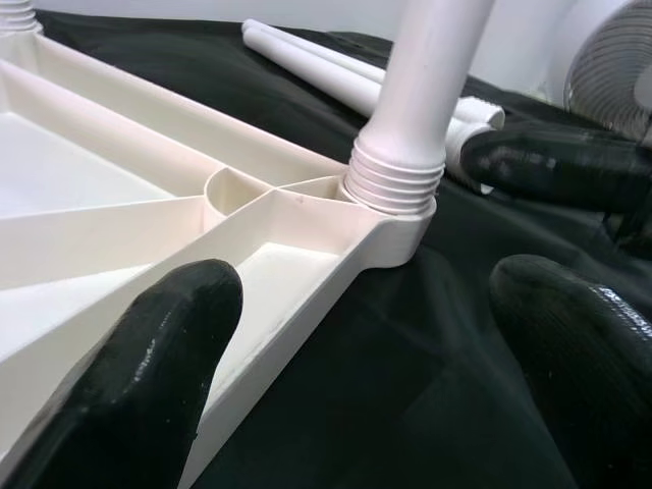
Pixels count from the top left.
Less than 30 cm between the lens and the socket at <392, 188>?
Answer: Yep.
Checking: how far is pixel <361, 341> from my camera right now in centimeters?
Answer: 18.7 cm.
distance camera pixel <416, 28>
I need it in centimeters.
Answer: 18.3 cm.
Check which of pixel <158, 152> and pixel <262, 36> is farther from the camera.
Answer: Pixel <262, 36>.
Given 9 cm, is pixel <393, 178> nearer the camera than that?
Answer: Nope.
